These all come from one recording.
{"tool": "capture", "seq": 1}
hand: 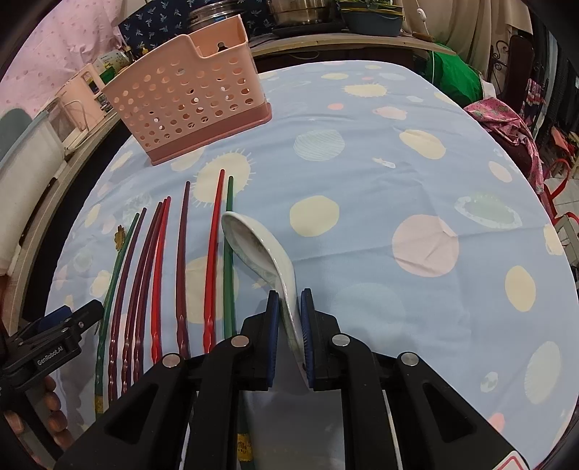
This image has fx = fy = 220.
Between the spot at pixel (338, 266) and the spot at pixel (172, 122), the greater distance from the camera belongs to the spot at pixel (172, 122).
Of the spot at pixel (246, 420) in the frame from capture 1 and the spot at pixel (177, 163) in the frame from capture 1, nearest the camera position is the spot at pixel (246, 420) in the frame from capture 1.
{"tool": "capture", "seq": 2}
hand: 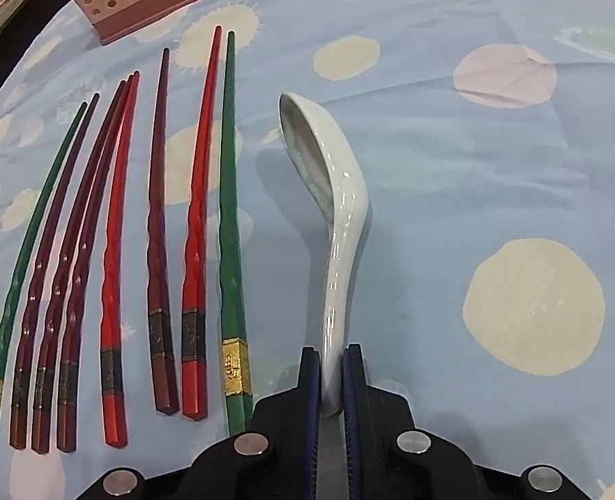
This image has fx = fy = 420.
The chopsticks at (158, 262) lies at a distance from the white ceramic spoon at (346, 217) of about 8 centimetres.
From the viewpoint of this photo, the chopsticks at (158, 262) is 17 centimetres away.
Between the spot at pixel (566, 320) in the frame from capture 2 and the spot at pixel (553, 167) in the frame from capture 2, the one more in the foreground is the spot at pixel (566, 320) in the frame from capture 2.
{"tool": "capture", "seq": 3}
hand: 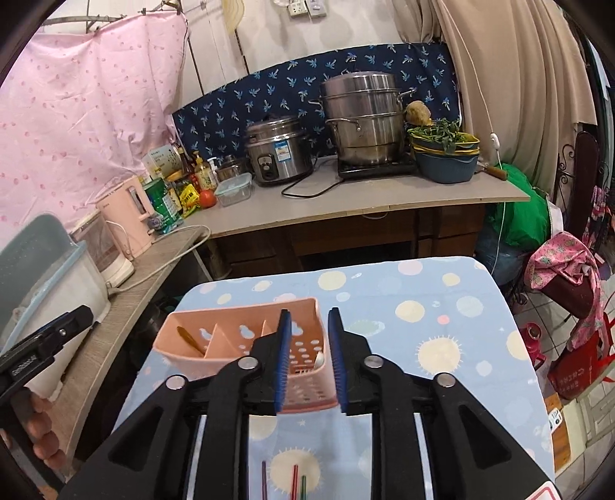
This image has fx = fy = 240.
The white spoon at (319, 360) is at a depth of 21 centimetres.
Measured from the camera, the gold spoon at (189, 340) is 27 centimetres away.
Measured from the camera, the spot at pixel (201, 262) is 76 centimetres away.
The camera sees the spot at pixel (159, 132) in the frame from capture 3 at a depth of 93 centimetres.
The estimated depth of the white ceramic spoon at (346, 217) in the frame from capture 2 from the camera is 13 centimetres.
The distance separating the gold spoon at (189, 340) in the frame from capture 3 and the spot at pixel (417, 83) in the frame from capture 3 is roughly 121 centimetres.
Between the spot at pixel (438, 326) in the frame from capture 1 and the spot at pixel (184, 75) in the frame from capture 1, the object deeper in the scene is the spot at pixel (184, 75) in the frame from capture 1.
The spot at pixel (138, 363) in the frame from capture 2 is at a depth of 15 centimetres.
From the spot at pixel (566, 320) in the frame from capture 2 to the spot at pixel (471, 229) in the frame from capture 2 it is 5 centimetres.
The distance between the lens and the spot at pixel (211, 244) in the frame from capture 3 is 84 centimetres.
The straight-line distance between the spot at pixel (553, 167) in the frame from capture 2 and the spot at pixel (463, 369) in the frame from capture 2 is 8 centimetres.
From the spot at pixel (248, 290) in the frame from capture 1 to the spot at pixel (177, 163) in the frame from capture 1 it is 20 centimetres.
